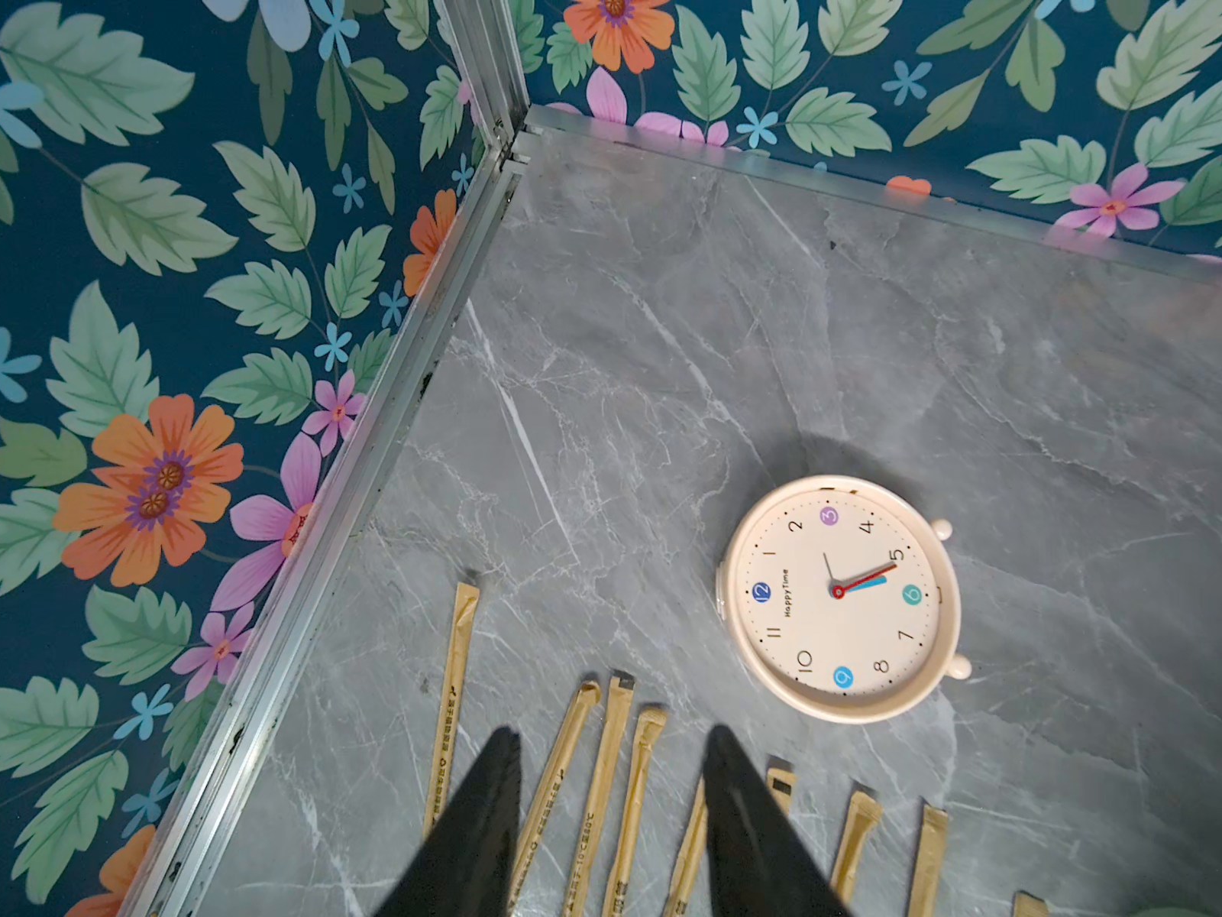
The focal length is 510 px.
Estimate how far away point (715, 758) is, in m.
0.085
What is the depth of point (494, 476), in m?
0.352
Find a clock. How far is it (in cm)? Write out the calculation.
Location: (838, 584)
Opposite edges: (721, 616), (956, 582)
Size in pixels = sqrt((956 - 721)^2 + (616 - 582)^2) = 237 px
True size: about 12.8 cm
Distance = focal length * true size / size in pixels = 510 * 12.8 / 237 = 27.5 cm
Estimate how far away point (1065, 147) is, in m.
0.339
